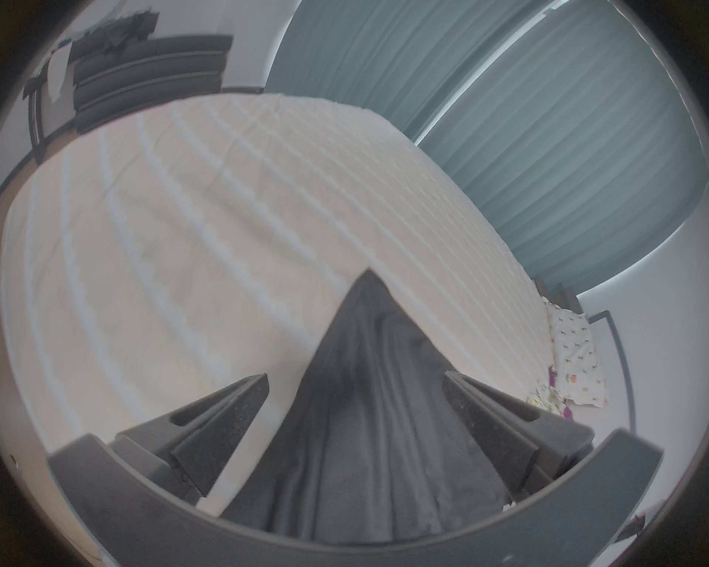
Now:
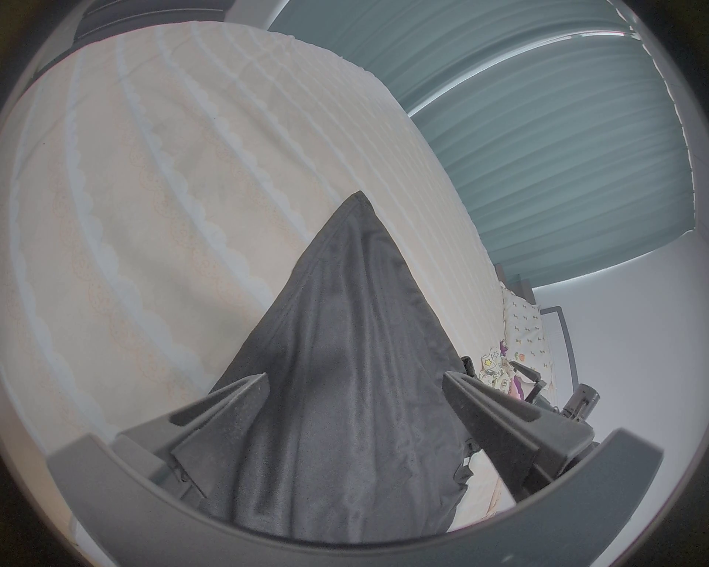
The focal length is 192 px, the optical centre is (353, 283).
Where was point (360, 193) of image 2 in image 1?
[368, 270]
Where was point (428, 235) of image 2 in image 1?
[454, 284]
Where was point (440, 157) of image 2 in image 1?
[456, 178]
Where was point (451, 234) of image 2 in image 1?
[481, 269]
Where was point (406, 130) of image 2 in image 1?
[415, 163]
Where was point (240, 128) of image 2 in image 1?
[230, 232]
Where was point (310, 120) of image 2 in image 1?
[306, 194]
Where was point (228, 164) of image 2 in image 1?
[221, 282]
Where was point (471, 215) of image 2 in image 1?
[500, 230]
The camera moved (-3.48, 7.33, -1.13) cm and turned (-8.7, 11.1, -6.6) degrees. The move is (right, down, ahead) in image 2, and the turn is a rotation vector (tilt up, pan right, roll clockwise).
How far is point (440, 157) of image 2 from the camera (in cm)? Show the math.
Same point in image 1: (456, 178)
Lens distortion: too large to triangulate
Depth ≈ 115.9 cm
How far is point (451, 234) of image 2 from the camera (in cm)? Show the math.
Same point in image 1: (481, 269)
Lens distortion: too large to triangulate
Depth ≈ 57.0 cm
